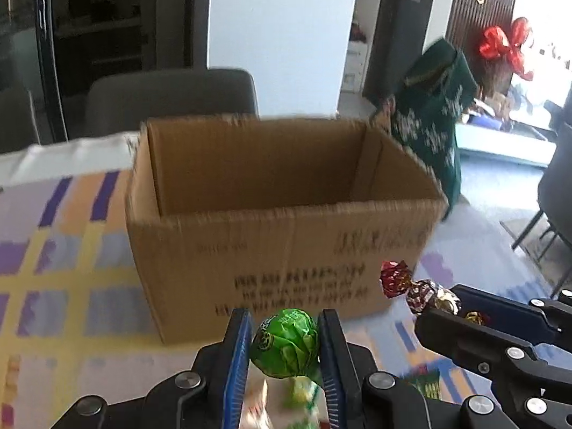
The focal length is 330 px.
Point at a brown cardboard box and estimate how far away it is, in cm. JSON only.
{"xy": [265, 217], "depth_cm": 19.4}
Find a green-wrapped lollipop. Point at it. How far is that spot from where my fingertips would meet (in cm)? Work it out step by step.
Where the fingertips would meet: pixel (283, 321), depth ≈ 13.1 cm
Green-wrapped lollipop: pixel (283, 348), depth ≈ 10.7 cm
Forward = object depth − fingertip depth = 10.7 − 13.1 = -2.4 cm
Right of the fingertips ≈ 0.0 cm
Down from the fingertips ≈ 0.4 cm
Straight-line distance = √(forward² + right² + down²) = √((-2.4)² + 0.0² + 0.4²) = 2.4 cm
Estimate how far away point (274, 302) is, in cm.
25.9
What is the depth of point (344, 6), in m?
1.128
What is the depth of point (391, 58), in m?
2.928
